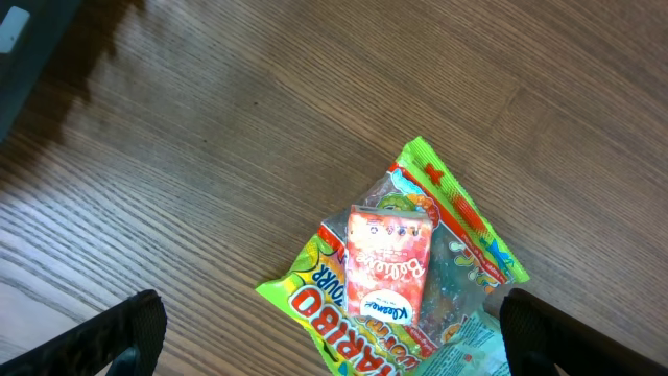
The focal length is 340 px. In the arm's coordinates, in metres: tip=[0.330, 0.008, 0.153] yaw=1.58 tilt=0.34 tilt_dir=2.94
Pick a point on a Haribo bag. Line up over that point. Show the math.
Haribo bag: pixel (367, 346)
Going straight down, the gripper lands at: (318, 205)
Error right in the picture ≈ 0.036 m
Error up in the picture ≈ -0.101 m
Picture right, in the arm's axes = (cos(yaw), sin(yaw)) = (cos(1.58), sin(1.58)) = (-0.009, 1.000)
Picture up, in the arm's axes = (-sin(yaw), cos(yaw)) = (-1.000, -0.009)
Move = error right × picture right + error up × picture up = 0.036 × (-0.009, 1.000) + (-0.101) × (-1.000, -0.009) = (0.101, 0.037) m
Goal = tip + move = (0.330, 0.008) + (0.101, 0.037) = (0.431, 0.045) m
Distance to move = √(0.101² + 0.037²) = 0.108 m
Lined up before moving (within 0.02 m)? 0.108 ≥ 0.02, so no
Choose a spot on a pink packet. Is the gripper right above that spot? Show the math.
Pink packet: pixel (388, 233)
Going straight down, the gripper lands at: (318, 205)
Error right in the picture ≈ 0.042 m
Error up in the picture ≈ -0.008 m
Picture right, in the arm's axes = (cos(yaw), sin(yaw)) = (cos(1.58), sin(1.58)) = (-0.009, 1.000)
Picture up, in the arm's axes = (-sin(yaw), cos(yaw)) = (-1.000, -0.009)
Move = error right × picture right + error up × picture up = 0.042 × (-0.009, 1.000) + (-0.008) × (-1.000, -0.009) = (0.008, 0.042) m
Goal = tip + move = (0.330, 0.008) + (0.008, 0.042) = (0.338, 0.050) m
Distance to move = √(0.008² + 0.042²) = 0.043 m
Lined up (within 0.02 m)? 0.043 ≥ 0.02, so no
